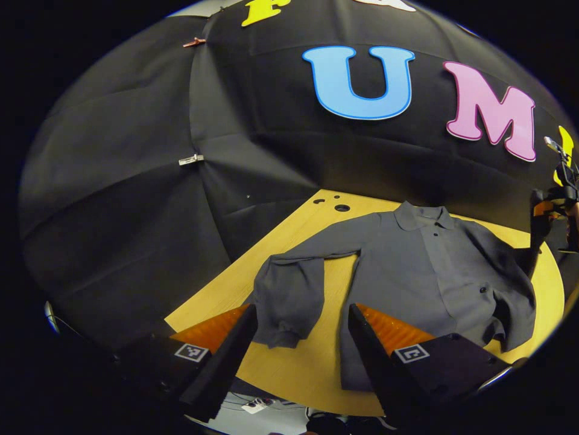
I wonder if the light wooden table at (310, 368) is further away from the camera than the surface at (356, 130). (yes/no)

no

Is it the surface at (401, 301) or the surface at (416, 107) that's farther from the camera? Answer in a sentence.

Of the surface at (401, 301) and the surface at (416, 107), the camera is farther from the surface at (416, 107).

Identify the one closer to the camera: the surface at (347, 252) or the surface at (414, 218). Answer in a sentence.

Between the surface at (414, 218) and the surface at (347, 252), the nearer to the camera turns out to be the surface at (347, 252).

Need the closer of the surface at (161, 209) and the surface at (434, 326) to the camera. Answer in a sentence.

Of the surface at (161, 209) and the surface at (434, 326), the shallower in depth is the surface at (434, 326).

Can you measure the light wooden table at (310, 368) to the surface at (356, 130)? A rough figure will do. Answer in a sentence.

Between the light wooden table at (310, 368) and the surface at (356, 130), the distance is 67 cm.

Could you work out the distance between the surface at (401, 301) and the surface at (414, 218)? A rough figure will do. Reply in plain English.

Straight-line distance, the surface at (401, 301) to the surface at (414, 218): 35 cm.

